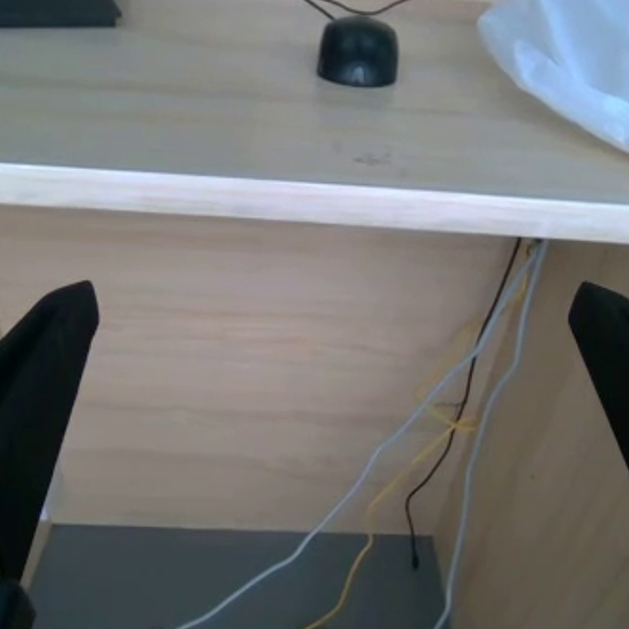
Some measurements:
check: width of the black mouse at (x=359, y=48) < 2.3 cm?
No.
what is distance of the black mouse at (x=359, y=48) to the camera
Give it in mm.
380 mm, roughly.
